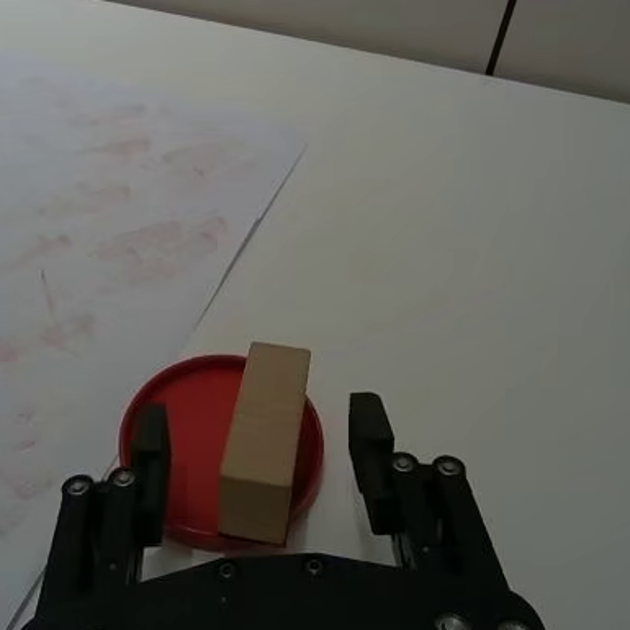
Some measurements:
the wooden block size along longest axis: 4.9cm
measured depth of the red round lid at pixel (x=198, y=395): 22.4cm
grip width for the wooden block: 1.6cm
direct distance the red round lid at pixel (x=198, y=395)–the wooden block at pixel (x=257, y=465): 8.1cm
